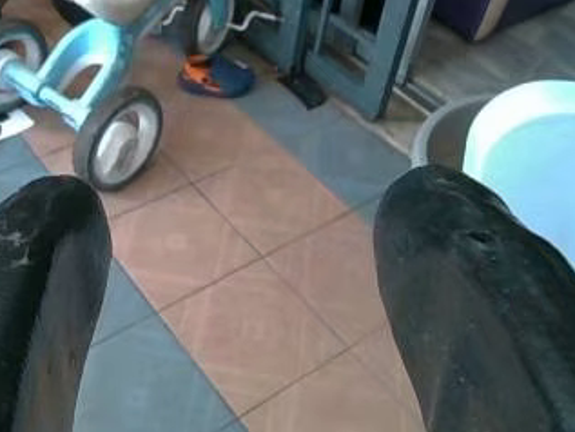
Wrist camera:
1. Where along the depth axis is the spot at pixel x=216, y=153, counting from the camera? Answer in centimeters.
about 125.7 centimeters
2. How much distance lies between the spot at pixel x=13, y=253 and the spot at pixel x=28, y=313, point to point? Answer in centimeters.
about 0.8 centimeters
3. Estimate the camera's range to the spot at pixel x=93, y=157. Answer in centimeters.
about 107.4 centimeters
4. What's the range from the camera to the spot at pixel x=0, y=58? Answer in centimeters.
about 118.6 centimeters
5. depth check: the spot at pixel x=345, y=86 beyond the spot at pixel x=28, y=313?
yes
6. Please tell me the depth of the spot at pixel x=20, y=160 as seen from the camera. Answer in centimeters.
about 118.5 centimeters
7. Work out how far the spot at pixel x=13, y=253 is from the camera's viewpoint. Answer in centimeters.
about 7.1 centimeters
